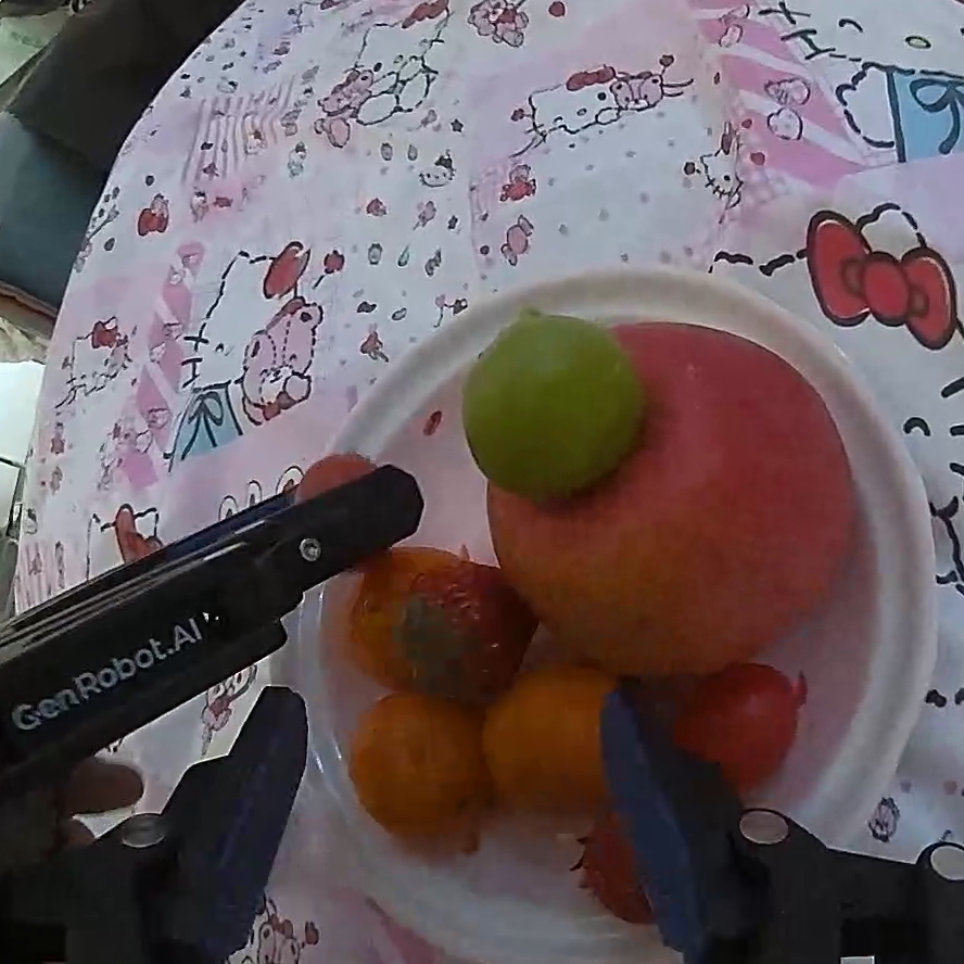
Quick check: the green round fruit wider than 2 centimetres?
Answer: yes
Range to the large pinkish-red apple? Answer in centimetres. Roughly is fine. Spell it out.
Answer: eleven centimetres
